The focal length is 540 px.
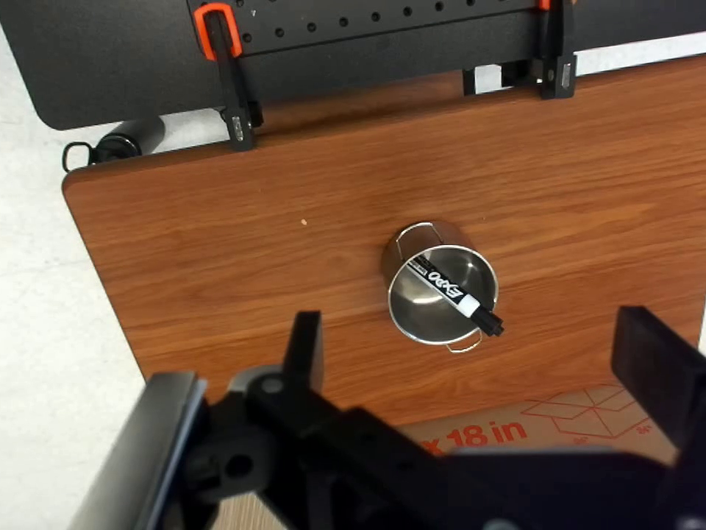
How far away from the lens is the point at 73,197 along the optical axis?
46.9 centimetres

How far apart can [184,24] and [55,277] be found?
1.189m

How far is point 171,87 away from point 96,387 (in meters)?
1.381

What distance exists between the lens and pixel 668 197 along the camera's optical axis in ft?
1.674

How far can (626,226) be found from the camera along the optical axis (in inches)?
20.51

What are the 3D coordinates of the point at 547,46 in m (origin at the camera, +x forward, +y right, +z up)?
(0.441, 0.161, 0.181)

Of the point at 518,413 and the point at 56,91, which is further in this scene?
the point at 518,413

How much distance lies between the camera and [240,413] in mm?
118

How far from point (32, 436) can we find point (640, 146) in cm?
181.1

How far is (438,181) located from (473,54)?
109 millimetres

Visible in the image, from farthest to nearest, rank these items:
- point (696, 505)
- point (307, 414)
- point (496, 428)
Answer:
1. point (496, 428)
2. point (307, 414)
3. point (696, 505)

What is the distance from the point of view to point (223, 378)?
567 millimetres

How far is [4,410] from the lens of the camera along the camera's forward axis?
160.5 cm

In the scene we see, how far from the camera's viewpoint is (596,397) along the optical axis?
2.012ft

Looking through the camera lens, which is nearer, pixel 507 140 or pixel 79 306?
pixel 507 140

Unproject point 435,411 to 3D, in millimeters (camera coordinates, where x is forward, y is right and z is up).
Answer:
(607, 94, -166)

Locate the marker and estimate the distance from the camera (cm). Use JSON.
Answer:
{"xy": [454, 293], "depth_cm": 46.4}

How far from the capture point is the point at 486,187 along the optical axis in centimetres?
48.9
